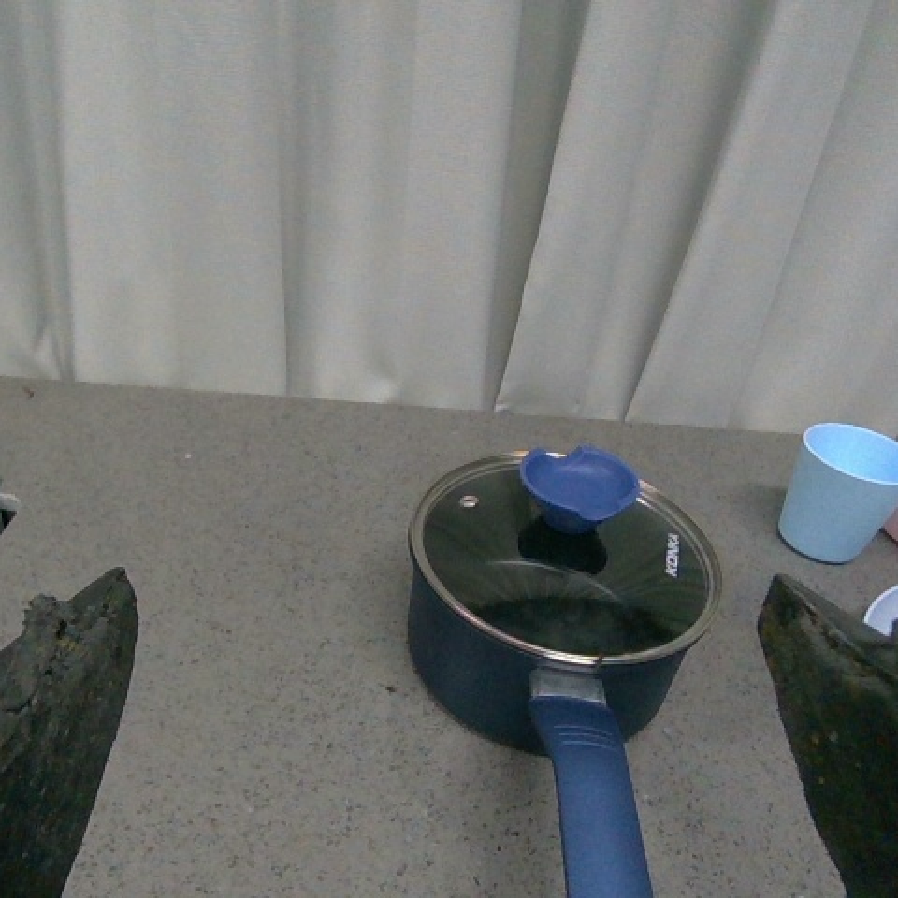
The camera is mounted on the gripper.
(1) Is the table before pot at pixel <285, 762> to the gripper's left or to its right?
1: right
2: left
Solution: 2
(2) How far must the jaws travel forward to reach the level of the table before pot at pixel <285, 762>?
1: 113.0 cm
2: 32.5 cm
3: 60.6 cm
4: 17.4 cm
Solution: 4
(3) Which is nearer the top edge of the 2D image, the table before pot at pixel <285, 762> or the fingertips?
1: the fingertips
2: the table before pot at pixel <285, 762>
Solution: 1
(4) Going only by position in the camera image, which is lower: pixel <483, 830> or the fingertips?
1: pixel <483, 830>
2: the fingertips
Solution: 1
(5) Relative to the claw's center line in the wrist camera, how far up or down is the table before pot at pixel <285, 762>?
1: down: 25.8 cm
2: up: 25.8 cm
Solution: 1
